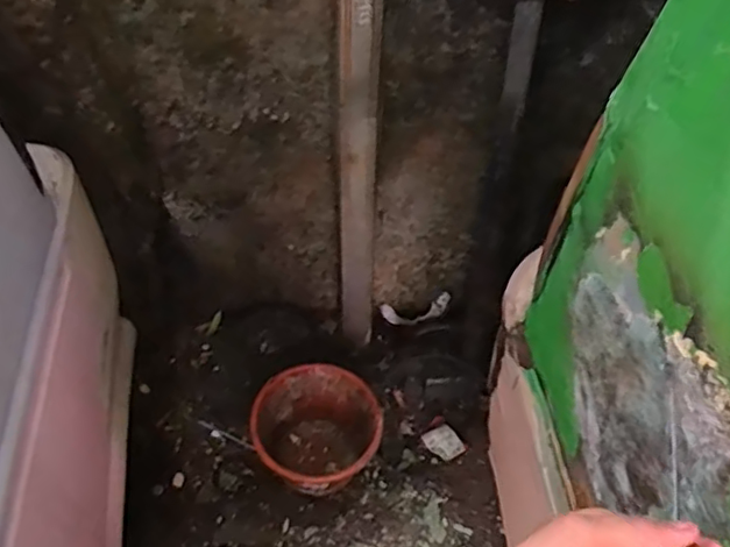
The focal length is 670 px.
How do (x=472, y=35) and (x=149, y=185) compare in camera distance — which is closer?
(x=472, y=35)

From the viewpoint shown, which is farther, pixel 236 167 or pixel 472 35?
pixel 236 167

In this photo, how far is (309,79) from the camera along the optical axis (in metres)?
1.218

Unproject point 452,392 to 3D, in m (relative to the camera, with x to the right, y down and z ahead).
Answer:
(0.213, 0.292, 1.644)

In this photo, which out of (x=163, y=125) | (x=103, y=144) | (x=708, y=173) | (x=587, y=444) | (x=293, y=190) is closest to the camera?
(x=708, y=173)

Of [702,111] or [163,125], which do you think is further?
[163,125]

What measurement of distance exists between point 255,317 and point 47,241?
2.828 feet

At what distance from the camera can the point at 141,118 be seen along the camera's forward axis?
1239mm

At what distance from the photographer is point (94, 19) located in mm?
1043

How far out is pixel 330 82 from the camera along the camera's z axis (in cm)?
122.9

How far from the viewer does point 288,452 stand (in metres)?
1.569

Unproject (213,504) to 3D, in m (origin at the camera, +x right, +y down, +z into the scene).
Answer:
(-0.341, 0.520, 1.492)

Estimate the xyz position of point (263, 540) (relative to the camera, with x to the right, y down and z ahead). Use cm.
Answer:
(-22.0, 58.0, 144.2)

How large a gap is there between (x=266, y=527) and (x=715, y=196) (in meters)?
1.273

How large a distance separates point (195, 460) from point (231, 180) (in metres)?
0.660

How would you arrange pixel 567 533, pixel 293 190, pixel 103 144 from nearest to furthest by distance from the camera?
1. pixel 567 533
2. pixel 103 144
3. pixel 293 190

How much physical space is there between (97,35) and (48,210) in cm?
35.8

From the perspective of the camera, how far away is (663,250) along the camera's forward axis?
0.473 metres

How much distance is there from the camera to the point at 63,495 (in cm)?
85.9

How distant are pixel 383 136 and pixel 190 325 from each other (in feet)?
2.301

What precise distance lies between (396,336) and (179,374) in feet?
1.862

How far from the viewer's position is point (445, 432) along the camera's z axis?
1633mm

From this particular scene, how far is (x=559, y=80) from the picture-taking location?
1.304 metres
